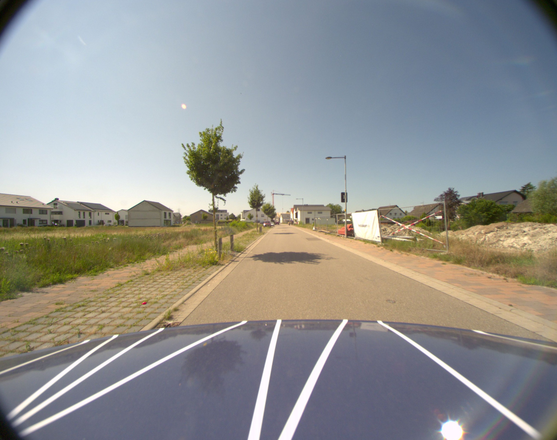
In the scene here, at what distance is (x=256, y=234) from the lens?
72.4ft

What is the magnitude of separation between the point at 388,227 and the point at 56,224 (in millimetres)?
88123

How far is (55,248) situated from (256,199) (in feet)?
62.9

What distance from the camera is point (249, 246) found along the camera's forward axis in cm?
1285

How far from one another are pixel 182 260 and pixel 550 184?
4308 centimetres

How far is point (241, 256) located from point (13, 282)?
6.51 meters

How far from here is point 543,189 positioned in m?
25.4

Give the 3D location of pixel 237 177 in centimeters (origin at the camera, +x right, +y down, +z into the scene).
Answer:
(-190, -198, 873)

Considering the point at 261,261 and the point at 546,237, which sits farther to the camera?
the point at 546,237

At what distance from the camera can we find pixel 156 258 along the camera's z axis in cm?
839

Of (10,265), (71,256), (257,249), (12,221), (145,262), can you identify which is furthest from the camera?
(12,221)

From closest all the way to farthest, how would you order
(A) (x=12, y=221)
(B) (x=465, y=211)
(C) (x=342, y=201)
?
(C) (x=342, y=201)
(B) (x=465, y=211)
(A) (x=12, y=221)

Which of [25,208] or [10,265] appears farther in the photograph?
[25,208]

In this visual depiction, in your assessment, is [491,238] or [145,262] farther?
[491,238]

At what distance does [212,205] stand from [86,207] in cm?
8946

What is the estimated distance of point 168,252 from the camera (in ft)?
30.5

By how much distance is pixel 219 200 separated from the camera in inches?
342

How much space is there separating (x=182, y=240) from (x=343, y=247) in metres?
10.5

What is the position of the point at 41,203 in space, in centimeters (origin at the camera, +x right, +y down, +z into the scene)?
(-6882, -538, 5650)

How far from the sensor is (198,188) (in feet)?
29.6

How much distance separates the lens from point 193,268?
687 centimetres

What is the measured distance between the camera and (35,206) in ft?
175

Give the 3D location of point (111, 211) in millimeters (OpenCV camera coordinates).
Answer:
(-66908, -4167, 77902)
